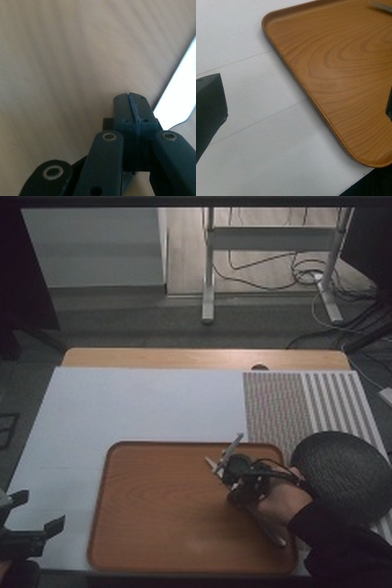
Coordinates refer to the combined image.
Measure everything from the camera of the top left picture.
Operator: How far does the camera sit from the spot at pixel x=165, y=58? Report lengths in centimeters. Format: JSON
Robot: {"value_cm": 11}
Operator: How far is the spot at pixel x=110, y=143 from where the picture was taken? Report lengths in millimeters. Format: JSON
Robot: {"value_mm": 66}
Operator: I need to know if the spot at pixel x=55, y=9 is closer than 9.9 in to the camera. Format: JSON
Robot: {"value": true}
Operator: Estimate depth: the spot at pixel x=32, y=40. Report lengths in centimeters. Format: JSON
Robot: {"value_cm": 12}
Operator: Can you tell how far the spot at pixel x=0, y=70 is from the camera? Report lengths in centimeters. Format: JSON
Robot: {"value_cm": 12}
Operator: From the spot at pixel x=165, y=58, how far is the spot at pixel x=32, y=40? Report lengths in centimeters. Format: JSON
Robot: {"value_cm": 9}
